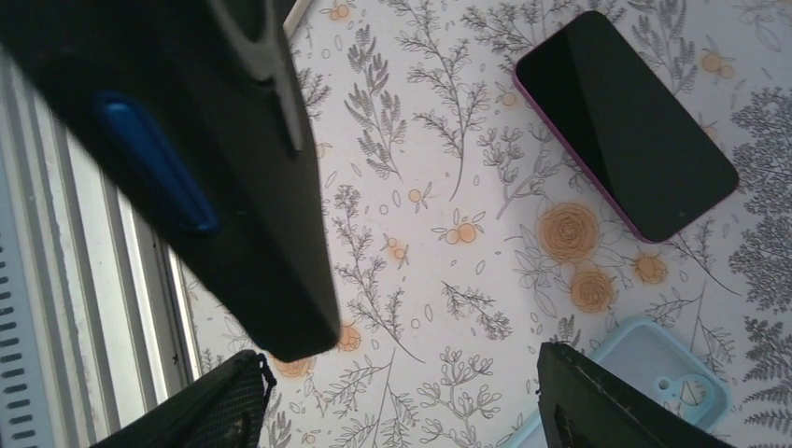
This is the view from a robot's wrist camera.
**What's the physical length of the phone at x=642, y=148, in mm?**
Roughly 146 millimetres.

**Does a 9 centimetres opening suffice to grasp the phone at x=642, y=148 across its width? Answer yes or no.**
yes

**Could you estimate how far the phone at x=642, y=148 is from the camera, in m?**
Somewhere near 0.249 metres.

